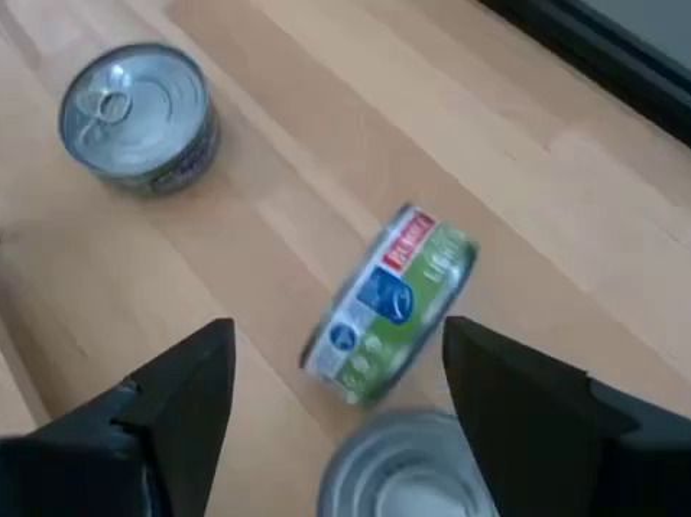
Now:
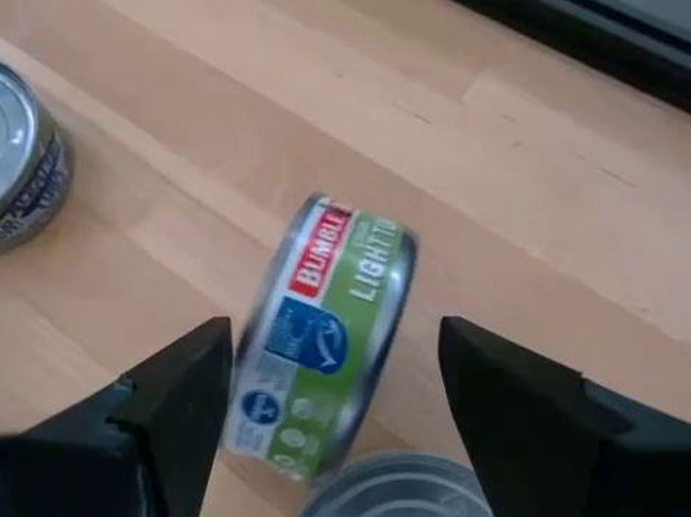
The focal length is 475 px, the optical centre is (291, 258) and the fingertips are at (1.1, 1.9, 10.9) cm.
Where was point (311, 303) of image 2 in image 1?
[395, 275]
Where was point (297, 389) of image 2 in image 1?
[372, 330]
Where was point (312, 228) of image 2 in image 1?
[405, 225]
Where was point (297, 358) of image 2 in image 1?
[377, 309]
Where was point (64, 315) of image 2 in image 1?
[195, 256]
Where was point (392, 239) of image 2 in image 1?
[460, 246]
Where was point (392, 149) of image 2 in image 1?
[478, 177]
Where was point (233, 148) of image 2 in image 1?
[349, 153]
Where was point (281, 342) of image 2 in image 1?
[368, 295]
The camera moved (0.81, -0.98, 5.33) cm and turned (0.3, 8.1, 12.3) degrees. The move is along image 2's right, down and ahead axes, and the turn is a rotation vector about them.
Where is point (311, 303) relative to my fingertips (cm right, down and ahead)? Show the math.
Same point in image 1: (395, 275)
Lens distortion: small
Without the rotation = (395, 275) rotated by (-0.3, -8.1, -12.3) degrees = (328, 262)
Disparity in y = 262 - 303 = -41 px
Pixels from centre = 262 - 258 = 4 px
Depth = (focal length * move down - pixels from centre * move ahead) / disparity = (475 * (-0.98) - 4 * 5.33) / (-41) = (-465.5 - 21.32) / (-41) = -486.82 / (-41) = 11.9 cm
Right of the camera = (x - centre x) * depth / focal length = (311 - 291) * 11.9 / 475 = 0.5 cm
Down from the camera = (y - centre y) * depth / focal length = (303 - 258) * 11.9 / 475 = 1.1 cm
From the fingertips = (right, down, depth) - fingertips = (0.5, 1.1, 11.9) - (1.1, 1.9, 10.9) = (-0.6, -0.8, 1.0) cm
Between the fingers? maybe
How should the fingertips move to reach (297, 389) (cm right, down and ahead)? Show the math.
Same point in image 1: (372, 330)
Lens distortion: small
Without the rotation = (372, 330) rotated by (-0.3, -8.1, -12.3) degrees = (318, 320)
Disparity in y = 320 - 389 = -69 px
Pixels from centre = 320 - 258 = 62 px
Depth = (focal length * move down - pixels from centre * move ahead) / disparity = (475 * (-0.98) - 62 * 5.33) / (-69) = (-465.5 - 330.46) / (-69) = -795.96 / (-69) = 11.5 cm
Right of the camera = (x - centre x) * depth / focal length = (297 - 291) * 11.5 / 475 = 0.1 cm
Down from the camera = (y - centre y) * depth / focal length = (389 - 258) * 11.5 / 475 = 3.2 cm
From the fingertips = (right, down, depth) - fingertips = (0.1, 3.2, 11.5) - (1.1, 1.9, 10.9) = (-1.0, 1.3, 0.6) cm
Between the fingers? maybe
